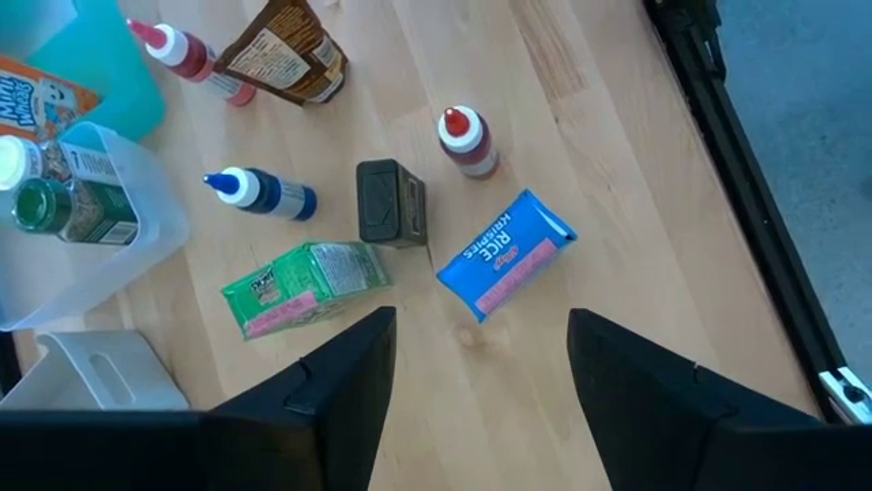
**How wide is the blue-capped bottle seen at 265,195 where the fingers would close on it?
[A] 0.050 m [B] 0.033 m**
[B] 0.033 m

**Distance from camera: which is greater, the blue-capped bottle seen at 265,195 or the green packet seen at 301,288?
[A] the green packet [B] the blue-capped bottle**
[B] the blue-capped bottle

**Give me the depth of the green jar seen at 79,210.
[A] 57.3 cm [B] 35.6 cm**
[B] 35.6 cm

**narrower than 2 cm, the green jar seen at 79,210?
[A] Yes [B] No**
[B] No

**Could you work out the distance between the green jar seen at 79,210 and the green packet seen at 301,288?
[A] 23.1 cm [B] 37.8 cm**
[A] 23.1 cm

